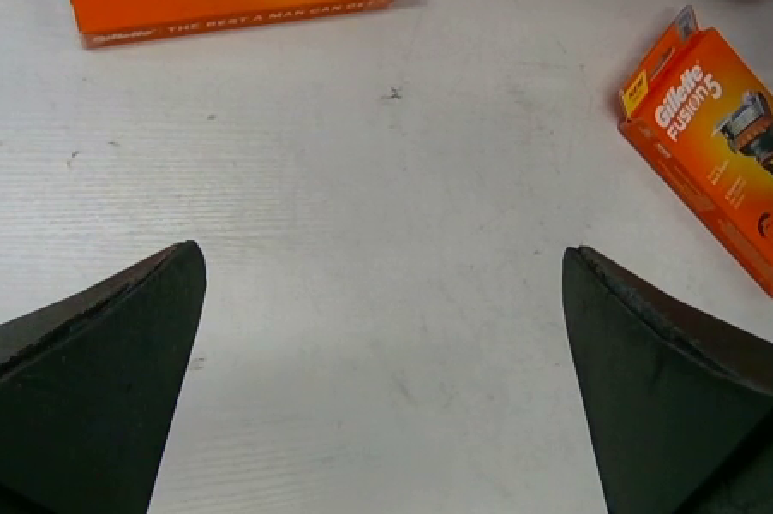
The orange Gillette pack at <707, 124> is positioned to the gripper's right.
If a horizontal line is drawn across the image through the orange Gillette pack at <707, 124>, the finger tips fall below it.
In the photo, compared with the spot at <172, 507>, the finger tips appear higher.
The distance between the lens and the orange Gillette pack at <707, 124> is 45.1 centimeters.
